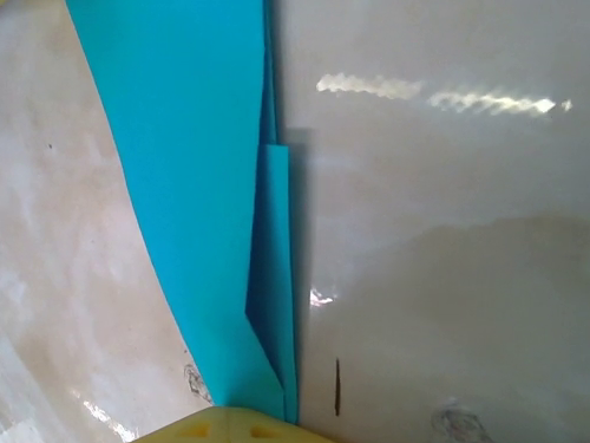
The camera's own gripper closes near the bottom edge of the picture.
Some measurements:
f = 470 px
Centering the claw on the paper at (196,168) means moving it one centimetre left and five centimetres up.
